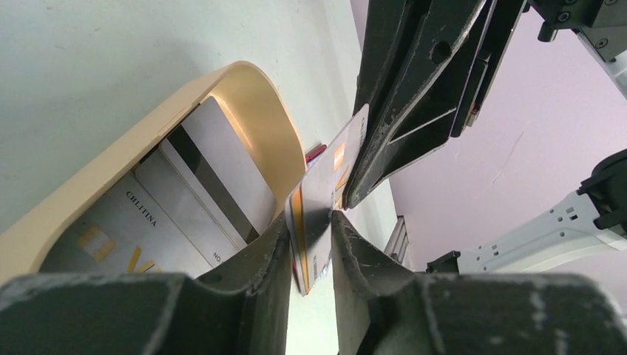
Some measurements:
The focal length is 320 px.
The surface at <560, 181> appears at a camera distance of 702 mm.
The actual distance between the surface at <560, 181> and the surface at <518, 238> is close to 409 mm.
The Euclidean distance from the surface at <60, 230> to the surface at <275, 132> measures 157 mm.
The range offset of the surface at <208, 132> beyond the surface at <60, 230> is 87 mm.
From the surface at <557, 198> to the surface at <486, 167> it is 161 mm.
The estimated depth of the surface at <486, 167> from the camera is 752 mm.
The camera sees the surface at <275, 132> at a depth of 230 mm.
